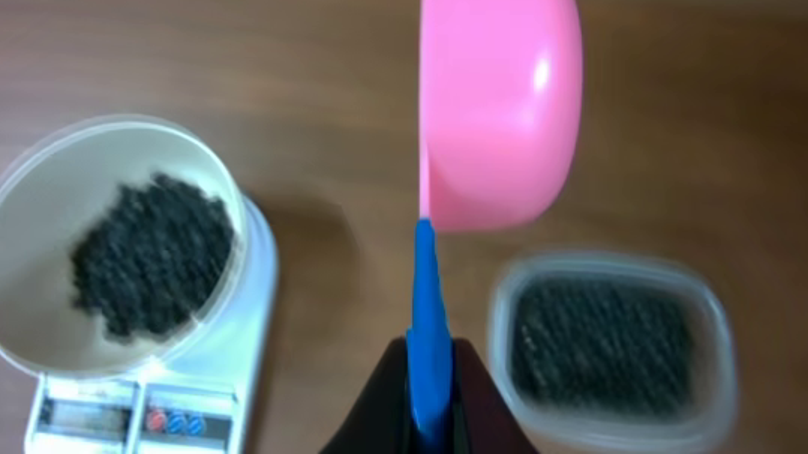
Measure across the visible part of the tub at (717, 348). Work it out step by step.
Physical span ≈ 16.7 cm
Edge pixels: (489, 352), (733, 352)
Span in pixels = 733 − 489 = 244 px
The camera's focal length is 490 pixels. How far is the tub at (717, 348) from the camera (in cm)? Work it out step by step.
Distance = focal length × physical span / span in pixels = 490 × 16.7 / 244 = 33.5 cm
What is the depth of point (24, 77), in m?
0.450
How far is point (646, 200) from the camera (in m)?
0.434
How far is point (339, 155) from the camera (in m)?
0.437
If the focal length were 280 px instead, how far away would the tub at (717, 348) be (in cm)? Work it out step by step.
Distance = focal length × physical span / span in pixels = 280 × 16.7 / 244 = 19.2 cm
